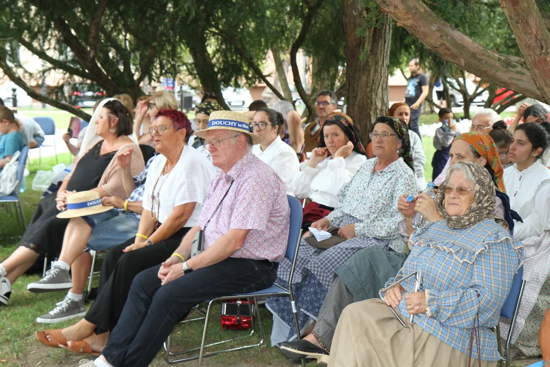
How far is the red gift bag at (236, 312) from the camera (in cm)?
425.8
